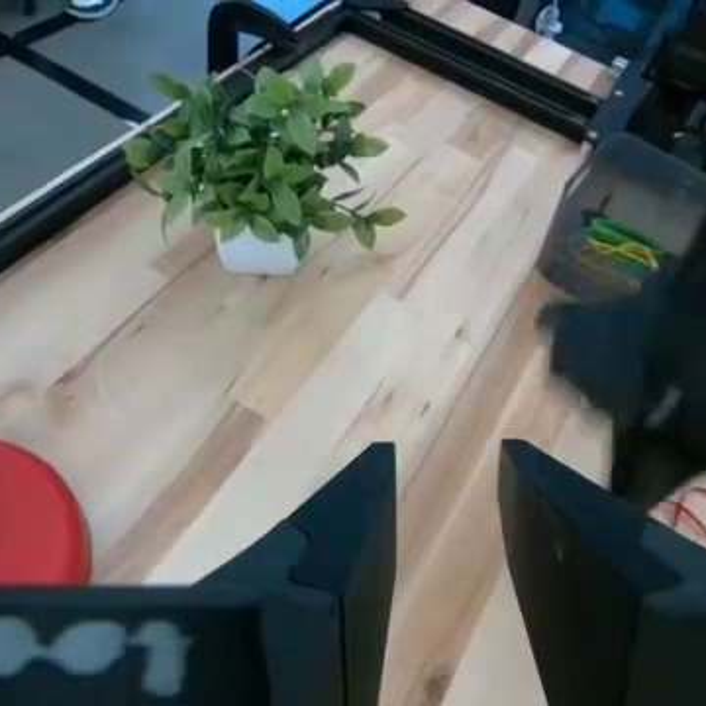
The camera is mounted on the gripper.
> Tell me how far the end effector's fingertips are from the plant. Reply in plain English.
Distance is 12.7 in.
